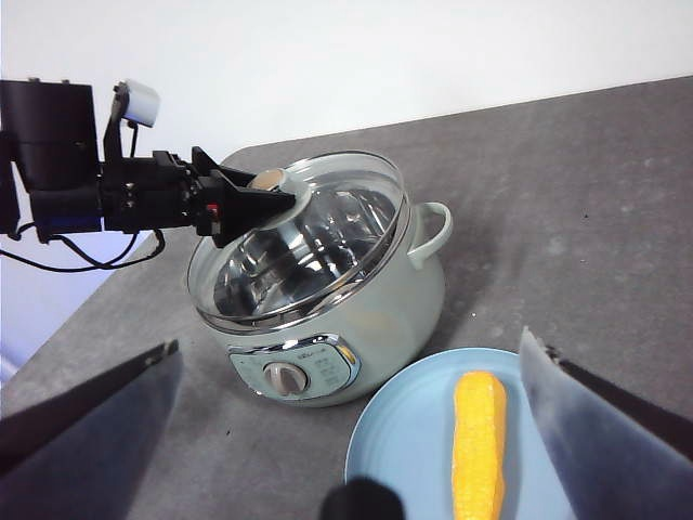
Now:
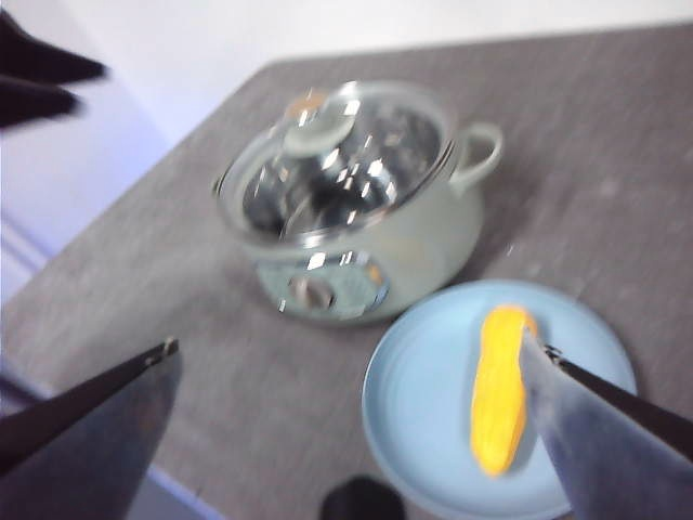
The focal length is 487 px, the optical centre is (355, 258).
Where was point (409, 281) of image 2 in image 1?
[380, 355]
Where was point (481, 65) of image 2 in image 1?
[430, 142]
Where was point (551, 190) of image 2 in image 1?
[506, 252]
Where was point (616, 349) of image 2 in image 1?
hidden
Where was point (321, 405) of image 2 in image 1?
[304, 494]
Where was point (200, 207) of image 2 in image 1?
[173, 298]
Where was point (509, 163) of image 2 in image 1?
[464, 230]
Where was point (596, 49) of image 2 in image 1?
[530, 119]
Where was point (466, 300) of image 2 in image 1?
[437, 369]
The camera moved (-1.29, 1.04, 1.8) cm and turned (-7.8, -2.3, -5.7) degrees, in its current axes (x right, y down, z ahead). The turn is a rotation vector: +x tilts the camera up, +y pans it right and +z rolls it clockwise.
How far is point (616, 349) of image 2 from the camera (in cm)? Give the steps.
In image 1: hidden, so can't triangulate
Depth ≈ 36.1 cm
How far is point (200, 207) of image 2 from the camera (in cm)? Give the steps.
In image 1: (173, 298)
Lens distortion: small
With the camera's turn undone = (173, 298) rotated by (7.8, 2.3, 5.7) degrees = (195, 215)
Parallax in y = 215 − 207 = 8 px, too small to triangulate
Depth ≈ 75.2 cm
